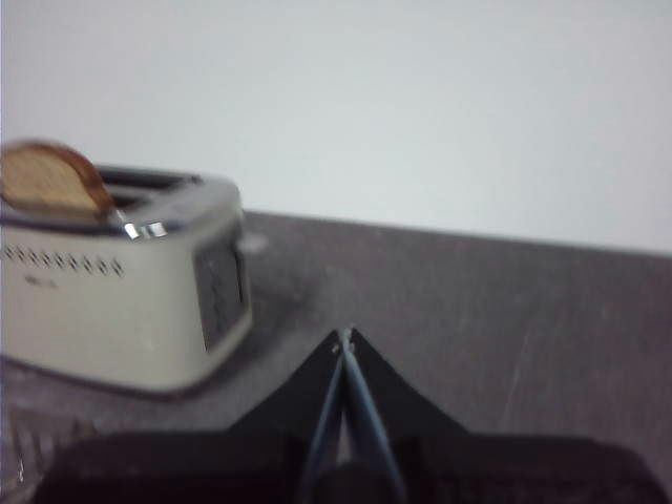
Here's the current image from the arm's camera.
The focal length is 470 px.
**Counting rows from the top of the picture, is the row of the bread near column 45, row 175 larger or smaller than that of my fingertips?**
smaller

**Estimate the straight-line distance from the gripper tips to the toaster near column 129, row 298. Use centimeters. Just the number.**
31.3

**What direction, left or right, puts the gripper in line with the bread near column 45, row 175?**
left

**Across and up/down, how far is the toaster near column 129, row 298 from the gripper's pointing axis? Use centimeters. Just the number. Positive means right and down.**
-17.3, 10.3

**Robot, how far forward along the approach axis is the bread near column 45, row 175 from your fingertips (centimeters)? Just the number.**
28.6

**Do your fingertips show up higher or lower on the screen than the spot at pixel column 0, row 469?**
higher

